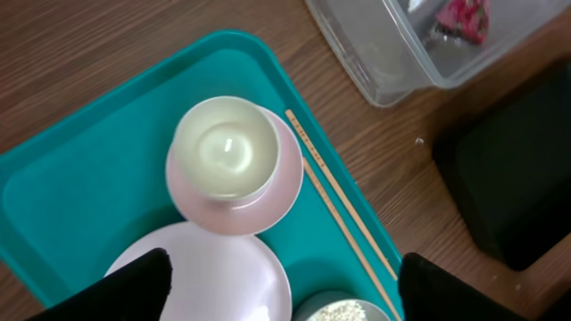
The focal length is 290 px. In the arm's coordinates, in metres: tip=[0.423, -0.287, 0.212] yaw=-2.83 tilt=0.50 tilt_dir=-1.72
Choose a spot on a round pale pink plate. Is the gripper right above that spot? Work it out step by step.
Round pale pink plate: pixel (241, 218)
Going straight down, the gripper lands at: (245, 203)
Error right in the image ≈ 0.001 m
Error up in the image ≈ -0.021 m
Image right, in the arm's axes = (cos(yaw), sin(yaw)) = (cos(-2.83), sin(-2.83)) = (-0.952, -0.307)
Image up, in the arm's axes = (-sin(yaw), cos(yaw)) = (0.307, -0.952)
Move = error right × image right + error up × image up = 0.001 × (-0.952, -0.307) + (-0.021) × (0.307, -0.952) = (-0.007, 0.020) m
Goal = tip + move = (0.423, -0.287) + (-0.007, 0.020) = (0.416, -0.267) m
Length of the move = √((-0.007)² + 0.020²) = 0.021 m
Lined up (within 0.02 m)? 0.021 ≥ 0.02, so no
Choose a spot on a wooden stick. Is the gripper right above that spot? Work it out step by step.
Wooden stick: pixel (290, 115)
Going straight down, the gripper lands at: (245, 203)
Error right in the image ≈ 0.055 m
Error up in the image ≈ 0.079 m
Image right, in the arm's axes = (cos(yaw), sin(yaw)) = (cos(-2.83), sin(-2.83)) = (-0.952, -0.307)
Image up, in the arm's axes = (-sin(yaw), cos(yaw)) = (0.307, -0.952)
Move = error right × image right + error up × image up = 0.055 × (-0.952, -0.307) + 0.079 × (0.307, -0.952) = (-0.028, -0.092) m
Goal = tip + move = (0.423, -0.287) + (-0.028, -0.092) = (0.395, -0.379) m
Length of the move = √((-0.028)² + (-0.092)²) = 0.096 m
Lined up (within 0.02 m)? 0.096 ≥ 0.02, so no
